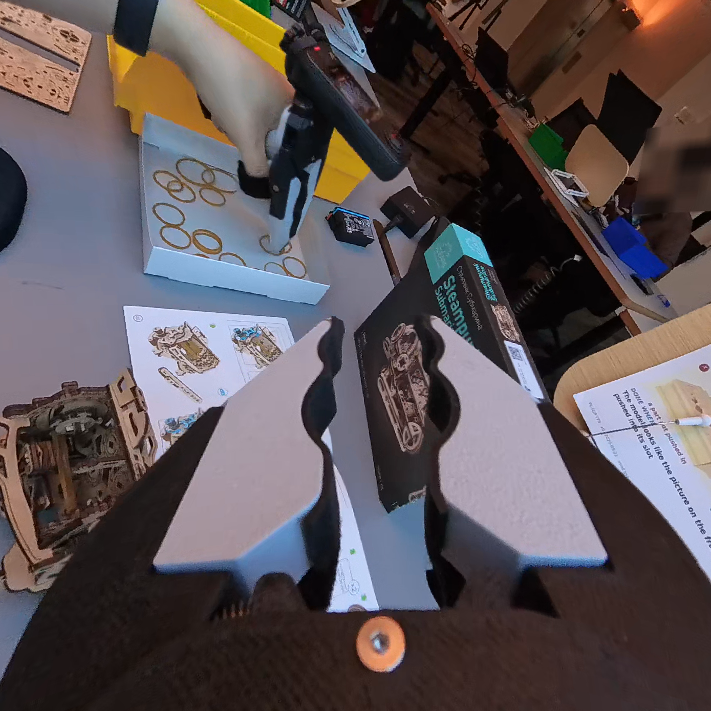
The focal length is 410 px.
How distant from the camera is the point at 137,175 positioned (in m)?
0.42

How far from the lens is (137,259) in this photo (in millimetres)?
368

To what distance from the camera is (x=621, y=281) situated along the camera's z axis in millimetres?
1535

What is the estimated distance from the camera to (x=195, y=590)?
2.42 inches

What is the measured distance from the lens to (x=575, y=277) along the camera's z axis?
169.1cm

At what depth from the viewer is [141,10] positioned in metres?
0.31

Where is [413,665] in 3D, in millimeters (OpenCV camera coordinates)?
(7, 37, 48)

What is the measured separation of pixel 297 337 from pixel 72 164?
0.24 meters

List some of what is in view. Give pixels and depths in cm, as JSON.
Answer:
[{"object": "half-built wooden model", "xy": [56, 467], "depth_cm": 21.7}, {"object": "black lettered kit box", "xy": [398, 388], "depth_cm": 37.2}, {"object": "grey counter", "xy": [56, 318], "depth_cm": 30.6}, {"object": "printed instruction sheet", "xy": [194, 344], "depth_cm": 35.1}]

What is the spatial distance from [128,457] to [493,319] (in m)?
0.24

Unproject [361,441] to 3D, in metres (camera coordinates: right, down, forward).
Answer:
(0.007, 0.082, 0.391)

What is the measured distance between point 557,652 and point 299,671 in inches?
1.20

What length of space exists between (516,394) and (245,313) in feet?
1.12

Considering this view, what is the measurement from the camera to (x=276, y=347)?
395 mm

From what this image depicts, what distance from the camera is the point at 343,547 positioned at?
32.1 centimetres
